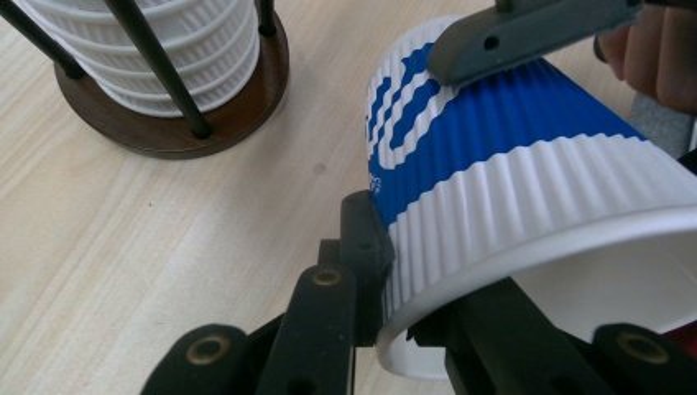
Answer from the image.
Input: Camera-to-surface at (x=184, y=229) range, in mm? Just the number.
Output: 163
Input: is the surface at (x=474, y=229) further away than 160 mm from cam
Reply YES or NO.
Output: NO
Input: camera to the surface at (x=73, y=353) distance pls
(Unit: mm) Just the number.
Output: 145
Input: Report the depth value at the surface at (x=30, y=270). (Unit: mm) Just the number.
Output: 150
Input: For this image, determine the depth of the surface at (x=101, y=310). (Unit: mm) Just the number.
Output: 150
